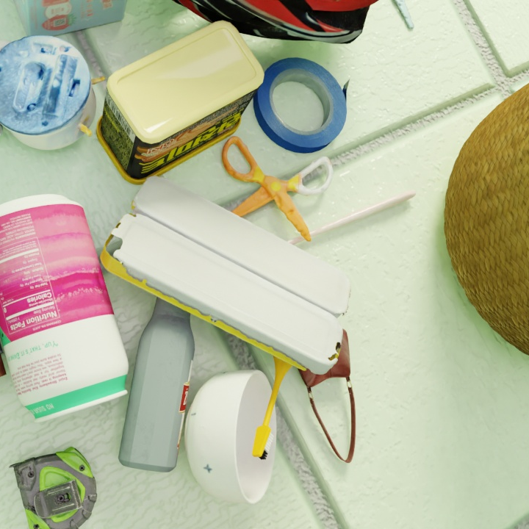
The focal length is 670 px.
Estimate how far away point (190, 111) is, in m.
0.55
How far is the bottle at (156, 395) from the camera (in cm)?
55.5
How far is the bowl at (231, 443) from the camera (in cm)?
55.0
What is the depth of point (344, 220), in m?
0.64
